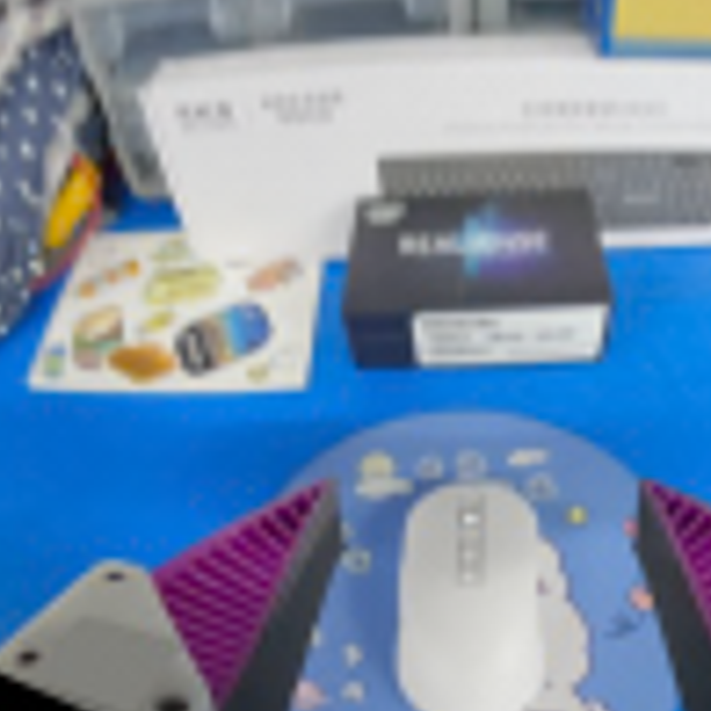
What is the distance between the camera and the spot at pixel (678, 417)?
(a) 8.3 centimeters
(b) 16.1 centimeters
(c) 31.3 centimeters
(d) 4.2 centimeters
(c) 31.3 centimeters
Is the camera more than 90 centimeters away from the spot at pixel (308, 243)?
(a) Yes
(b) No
(b) No
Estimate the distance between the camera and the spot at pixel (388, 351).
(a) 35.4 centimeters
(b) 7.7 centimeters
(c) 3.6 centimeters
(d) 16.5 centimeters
(a) 35.4 centimeters
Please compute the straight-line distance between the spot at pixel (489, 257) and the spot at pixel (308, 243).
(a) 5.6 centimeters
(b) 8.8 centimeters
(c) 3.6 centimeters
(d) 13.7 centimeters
(d) 13.7 centimeters
